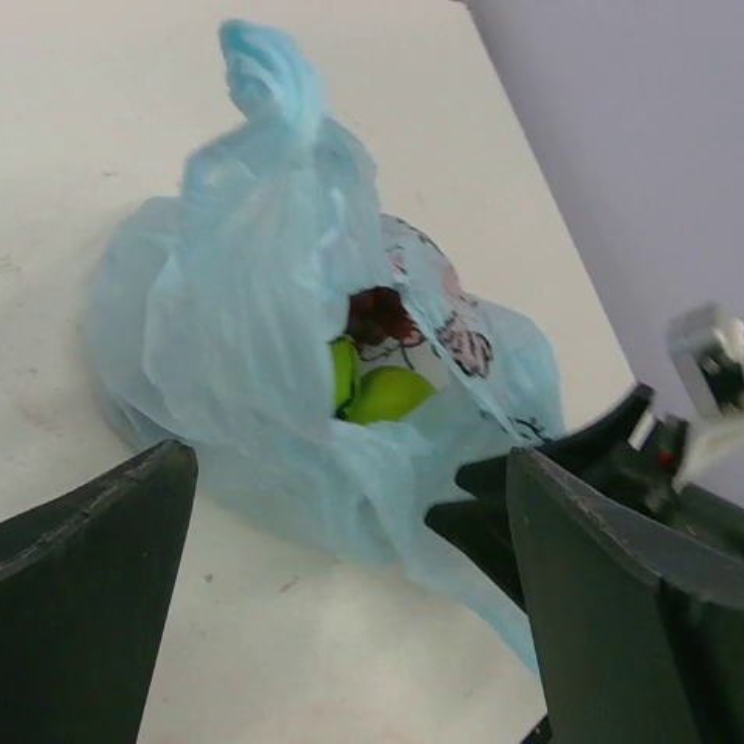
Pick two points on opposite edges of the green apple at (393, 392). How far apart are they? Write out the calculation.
Actual size ~ 4.7 cm
Endpoints: (354, 397), (434, 388)
Size in pixels = sqrt((434 - 354)**2 + (397 - 388)**2) = 81 px
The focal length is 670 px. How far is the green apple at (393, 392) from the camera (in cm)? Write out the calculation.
Depth = focal length * actual size / size in pixels = 670 * 4.7 / 81 = 38.9 cm
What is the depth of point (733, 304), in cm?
72.7
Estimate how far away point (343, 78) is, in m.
0.631
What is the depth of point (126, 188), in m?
0.455
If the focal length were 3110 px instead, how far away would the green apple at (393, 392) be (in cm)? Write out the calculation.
Depth = focal length * actual size / size in pixels = 3110 * 4.7 / 81 = 180.5 cm
